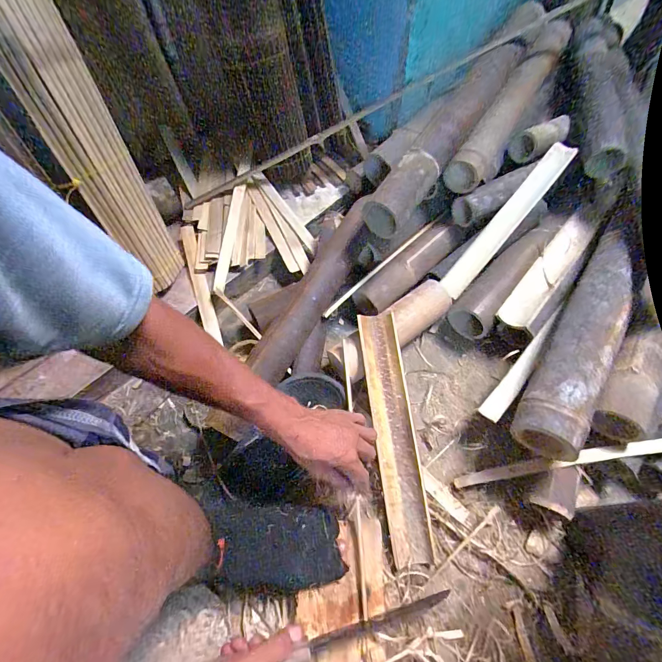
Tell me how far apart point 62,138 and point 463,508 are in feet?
2.487

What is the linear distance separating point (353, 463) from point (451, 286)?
0.368 m

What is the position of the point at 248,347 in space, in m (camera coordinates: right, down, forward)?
(-0.134, 0.026, 0.573)

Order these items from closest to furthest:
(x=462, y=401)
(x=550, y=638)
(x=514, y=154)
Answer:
(x=550, y=638), (x=462, y=401), (x=514, y=154)

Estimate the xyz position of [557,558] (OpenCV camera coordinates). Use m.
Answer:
(0.309, 0.310, 0.482)

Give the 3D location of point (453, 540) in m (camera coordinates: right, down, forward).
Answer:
(0.175, 0.300, 0.504)

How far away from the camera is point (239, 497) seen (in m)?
0.529

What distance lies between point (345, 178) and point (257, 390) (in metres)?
0.522

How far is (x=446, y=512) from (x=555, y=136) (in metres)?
0.715

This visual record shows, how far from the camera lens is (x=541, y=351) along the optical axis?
0.542m

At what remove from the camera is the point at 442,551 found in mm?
500

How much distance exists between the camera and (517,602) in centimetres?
47.1

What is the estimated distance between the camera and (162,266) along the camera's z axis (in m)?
0.627

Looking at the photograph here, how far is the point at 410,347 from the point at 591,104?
57.7 centimetres

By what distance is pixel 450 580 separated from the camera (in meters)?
0.485

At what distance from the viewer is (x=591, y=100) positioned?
67.0 centimetres

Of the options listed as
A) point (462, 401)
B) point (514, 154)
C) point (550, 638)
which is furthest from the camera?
point (514, 154)

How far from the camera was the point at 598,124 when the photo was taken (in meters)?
0.649

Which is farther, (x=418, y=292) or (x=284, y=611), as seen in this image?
(x=418, y=292)

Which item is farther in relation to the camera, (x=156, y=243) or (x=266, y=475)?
(x=156, y=243)

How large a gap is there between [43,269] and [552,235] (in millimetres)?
765

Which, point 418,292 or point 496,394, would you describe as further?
point 418,292

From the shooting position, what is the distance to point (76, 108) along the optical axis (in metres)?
0.469
